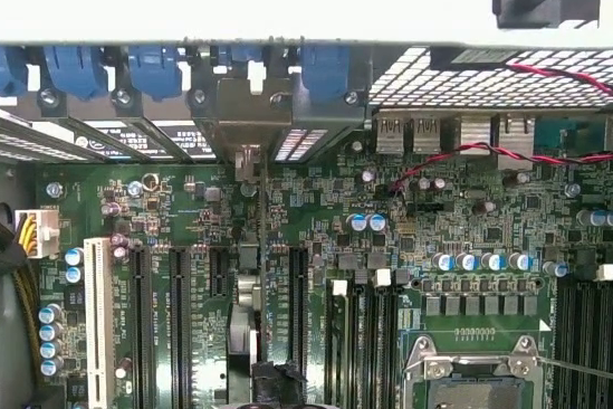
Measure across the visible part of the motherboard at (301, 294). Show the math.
True size ≈ 27.3 cm
Endpoints: (40, 285), (556, 303)
Apparent size = √((556 - 40)² + (303 - 285)²) = 516 px
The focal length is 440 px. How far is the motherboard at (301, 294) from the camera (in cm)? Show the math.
Depth = focal length × true size / apparent size = 440 × 27.3 / 516 = 23.3 cm
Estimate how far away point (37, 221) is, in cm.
20.4
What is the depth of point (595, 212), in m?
0.224
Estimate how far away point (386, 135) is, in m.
0.210
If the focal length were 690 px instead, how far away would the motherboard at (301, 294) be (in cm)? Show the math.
Depth = focal length × true size / apparent size = 690 × 27.3 / 516 = 36.5 cm
